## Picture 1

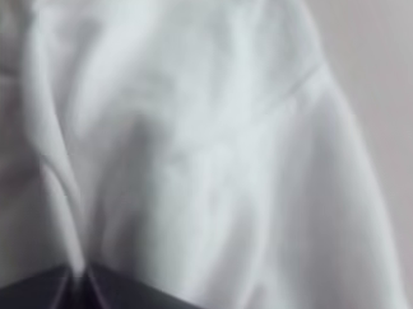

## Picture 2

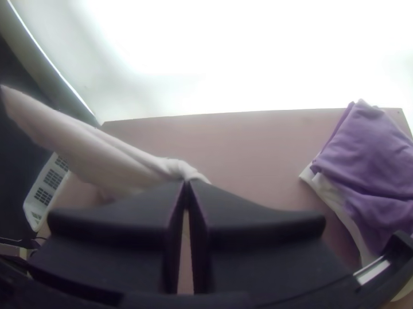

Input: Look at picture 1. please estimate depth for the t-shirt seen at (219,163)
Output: 147mm.
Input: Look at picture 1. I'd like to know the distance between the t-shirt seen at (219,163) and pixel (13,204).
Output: 70mm.
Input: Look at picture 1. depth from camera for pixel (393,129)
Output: 202mm.
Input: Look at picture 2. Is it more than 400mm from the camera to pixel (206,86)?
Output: Yes.
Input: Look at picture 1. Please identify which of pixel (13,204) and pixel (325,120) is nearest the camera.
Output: Pixel (13,204).
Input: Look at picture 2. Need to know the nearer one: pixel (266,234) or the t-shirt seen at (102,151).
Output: Pixel (266,234).
